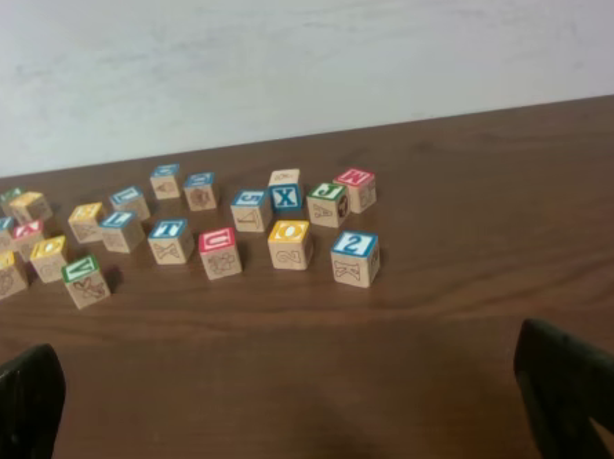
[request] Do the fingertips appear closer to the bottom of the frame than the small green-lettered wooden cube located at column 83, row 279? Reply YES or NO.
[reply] YES.
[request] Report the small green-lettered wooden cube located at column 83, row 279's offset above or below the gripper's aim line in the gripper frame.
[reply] It's 5.5 inches down.
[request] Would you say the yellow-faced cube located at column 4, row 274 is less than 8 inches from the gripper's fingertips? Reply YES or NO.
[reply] NO
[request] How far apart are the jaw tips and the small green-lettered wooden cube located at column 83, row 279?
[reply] It measures 12.8 inches.
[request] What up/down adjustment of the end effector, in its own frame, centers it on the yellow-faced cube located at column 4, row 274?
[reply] Shift 6.1 inches down.
